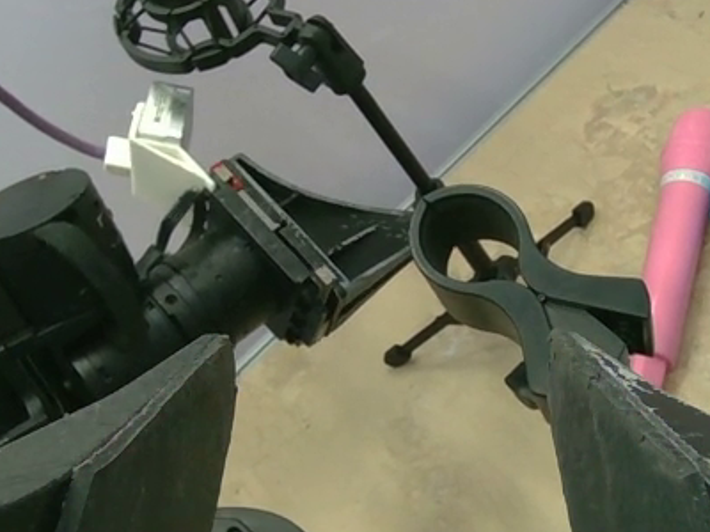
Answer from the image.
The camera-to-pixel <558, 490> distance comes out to 46.9cm.
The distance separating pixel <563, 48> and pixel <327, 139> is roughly 28.1cm.
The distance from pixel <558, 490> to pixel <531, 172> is 28.9cm.
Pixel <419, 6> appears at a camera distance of 70.6cm.
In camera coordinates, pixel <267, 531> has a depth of 29.1cm.
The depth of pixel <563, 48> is 80.1cm.
